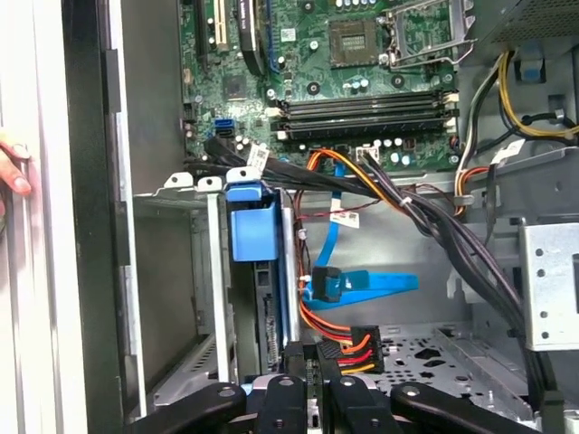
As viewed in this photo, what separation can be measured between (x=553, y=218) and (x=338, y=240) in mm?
172

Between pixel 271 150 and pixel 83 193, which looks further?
pixel 271 150

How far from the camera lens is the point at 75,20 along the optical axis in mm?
172

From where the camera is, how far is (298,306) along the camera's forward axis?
195 mm

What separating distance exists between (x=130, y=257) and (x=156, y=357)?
0.281 feet

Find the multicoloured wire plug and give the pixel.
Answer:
(355, 347)

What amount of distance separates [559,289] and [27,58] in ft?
1.568

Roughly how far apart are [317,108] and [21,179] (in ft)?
0.998

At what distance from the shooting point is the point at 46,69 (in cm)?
35.7

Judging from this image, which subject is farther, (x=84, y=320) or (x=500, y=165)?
(x=500, y=165)

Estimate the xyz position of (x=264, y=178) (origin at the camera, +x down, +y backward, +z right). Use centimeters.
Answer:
(-3.1, -26.4, -1.7)

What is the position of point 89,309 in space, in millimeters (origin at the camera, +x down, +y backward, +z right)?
(43, -171, -95)

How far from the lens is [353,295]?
219mm

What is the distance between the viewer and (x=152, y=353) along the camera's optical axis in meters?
0.224

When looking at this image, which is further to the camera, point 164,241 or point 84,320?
point 164,241

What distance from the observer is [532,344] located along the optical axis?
0.172m

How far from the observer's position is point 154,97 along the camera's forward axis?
26.1cm

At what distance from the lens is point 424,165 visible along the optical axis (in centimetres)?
31.5
